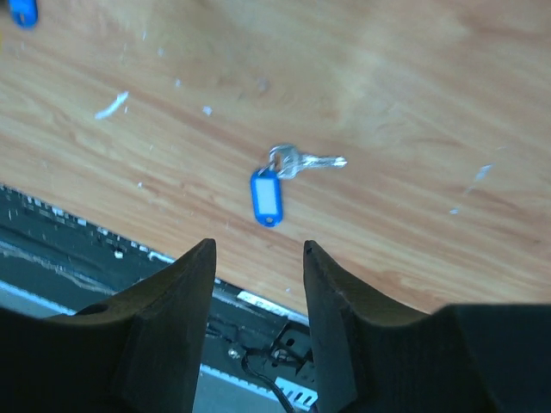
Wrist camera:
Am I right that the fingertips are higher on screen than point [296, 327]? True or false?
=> True
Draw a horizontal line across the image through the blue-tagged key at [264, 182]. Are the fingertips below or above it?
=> Below
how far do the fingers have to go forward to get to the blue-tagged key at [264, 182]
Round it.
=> 4 in
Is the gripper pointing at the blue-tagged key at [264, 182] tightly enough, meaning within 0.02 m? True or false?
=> False
